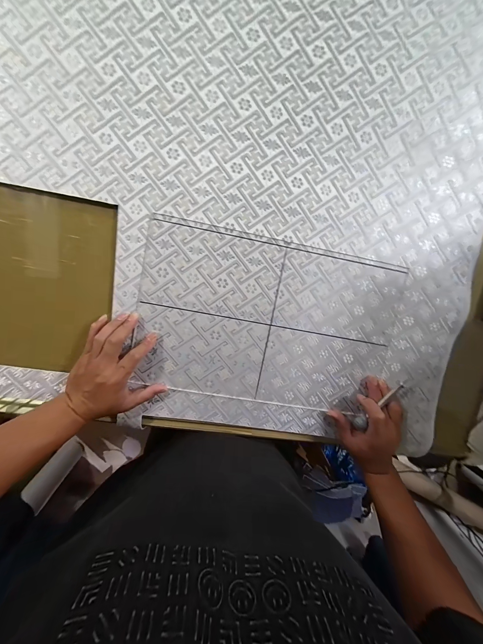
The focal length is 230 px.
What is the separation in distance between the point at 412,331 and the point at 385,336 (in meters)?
0.050

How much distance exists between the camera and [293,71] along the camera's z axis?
326mm

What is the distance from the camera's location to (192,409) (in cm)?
40.1

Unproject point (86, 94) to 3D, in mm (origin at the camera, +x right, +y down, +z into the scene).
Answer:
(-209, -307, 316)

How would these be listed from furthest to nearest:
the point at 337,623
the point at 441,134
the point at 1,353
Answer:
the point at 1,353, the point at 441,134, the point at 337,623

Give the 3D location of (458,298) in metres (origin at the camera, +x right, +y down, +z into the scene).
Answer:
(0.362, -0.039, 0.392)

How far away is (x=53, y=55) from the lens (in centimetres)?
30.7

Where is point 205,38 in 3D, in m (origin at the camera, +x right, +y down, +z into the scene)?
(-0.049, -0.380, 0.314)

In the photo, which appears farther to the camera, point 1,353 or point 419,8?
point 1,353

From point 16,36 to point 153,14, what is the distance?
177 mm

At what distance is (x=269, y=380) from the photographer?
1.314 feet

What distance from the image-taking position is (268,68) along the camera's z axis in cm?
32.5

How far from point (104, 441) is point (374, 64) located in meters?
1.768

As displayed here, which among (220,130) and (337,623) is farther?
(220,130)

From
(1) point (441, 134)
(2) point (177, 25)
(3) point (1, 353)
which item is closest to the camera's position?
(2) point (177, 25)

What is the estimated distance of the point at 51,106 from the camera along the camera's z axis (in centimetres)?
31.6

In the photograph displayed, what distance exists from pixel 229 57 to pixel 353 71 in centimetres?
17.3

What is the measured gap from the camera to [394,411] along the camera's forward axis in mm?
392

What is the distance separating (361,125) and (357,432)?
18.82 inches

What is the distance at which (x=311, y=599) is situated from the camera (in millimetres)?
174

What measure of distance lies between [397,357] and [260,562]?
0.365 metres

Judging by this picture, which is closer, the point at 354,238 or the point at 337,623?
the point at 337,623

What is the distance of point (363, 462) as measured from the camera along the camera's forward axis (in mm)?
398
